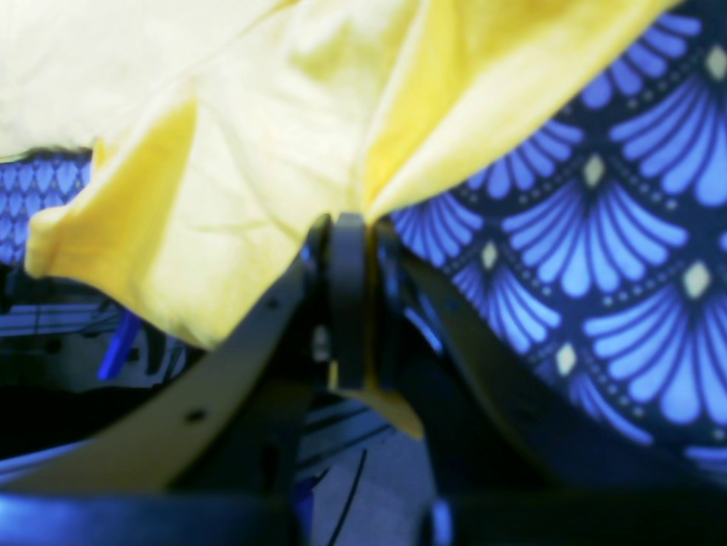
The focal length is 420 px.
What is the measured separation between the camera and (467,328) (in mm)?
76

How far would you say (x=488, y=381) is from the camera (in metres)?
0.064

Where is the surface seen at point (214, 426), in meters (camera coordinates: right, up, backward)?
(-0.020, -0.020, -0.055)

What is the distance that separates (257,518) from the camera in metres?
0.037

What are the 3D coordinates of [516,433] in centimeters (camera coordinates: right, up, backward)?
(2.1, -2.1, -5.5)

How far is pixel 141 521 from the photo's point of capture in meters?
0.037

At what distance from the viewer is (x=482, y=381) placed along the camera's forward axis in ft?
0.210

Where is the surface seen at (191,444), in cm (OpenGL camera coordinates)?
(-2.1, -2.1, -5.2)

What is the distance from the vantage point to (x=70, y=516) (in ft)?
0.121

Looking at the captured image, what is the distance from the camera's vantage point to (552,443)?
0.054m

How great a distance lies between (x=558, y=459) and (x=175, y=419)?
5.0 centimetres

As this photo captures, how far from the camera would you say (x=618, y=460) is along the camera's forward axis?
5.1 centimetres

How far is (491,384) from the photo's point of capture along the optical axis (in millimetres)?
64
